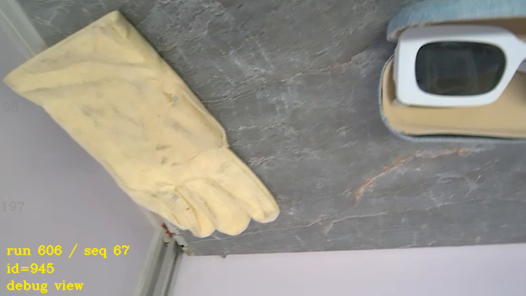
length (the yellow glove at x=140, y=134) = 9.8 inches.
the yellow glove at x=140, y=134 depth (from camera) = 11.1 inches.
